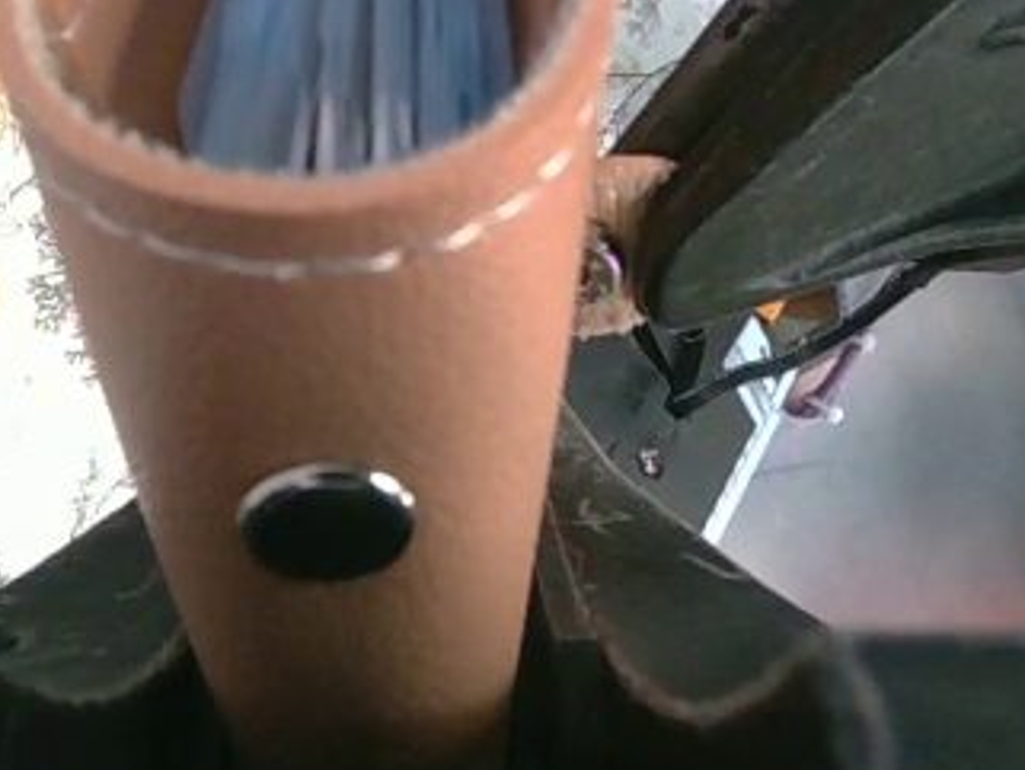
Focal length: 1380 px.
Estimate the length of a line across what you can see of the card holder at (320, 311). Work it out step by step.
Real size ≈ 2.1 cm
Edge pixels: (43, 186), (578, 260)
Apparent size = √((578 − 43)² + (260 − 186)²) = 540 px
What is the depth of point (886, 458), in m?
0.615
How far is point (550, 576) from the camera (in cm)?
8.5
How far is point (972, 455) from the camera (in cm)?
68.4
